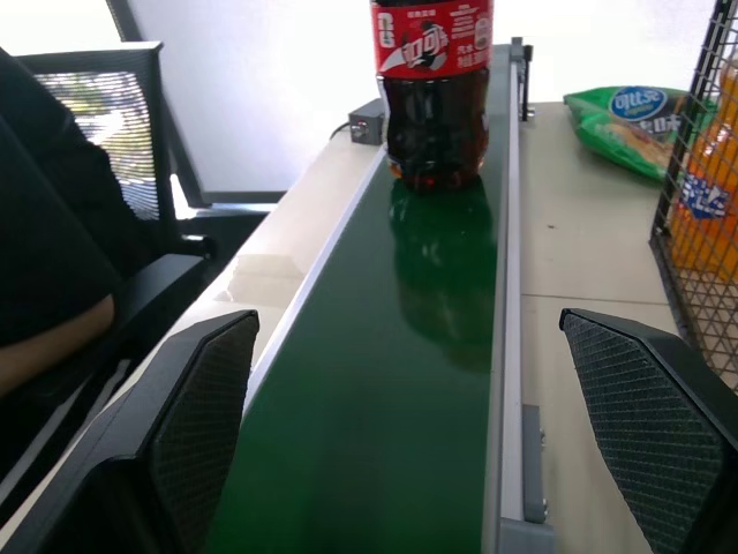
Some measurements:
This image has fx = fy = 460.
### How far from the camera would you say the surface at (667, 503) is in inches?
2.6

### Tell me how far into the scene the surface at (358, 276) sits, measured from the camera. Give it in inches.
8.0

### Length of the straight line joining the surface at (667, 503) and the surface at (644, 171) in inches?
14.6

### Estimate the camera's range to the surface at (208, 298). Give it in inches.
13.2

### The surface at (644, 171) vs the surface at (439, 180): how much deeper into the scene is the first in inches?
4.3

### If I'm looking through this camera, how far away is the surface at (678, 443) in inches?
2.5

### Tell me the distance between the camera and the surface at (17, 106). Give it in inches.
19.8

### What is the Euclidean distance between the surface at (17, 106) and the surface at (678, 443) in inches?
25.6

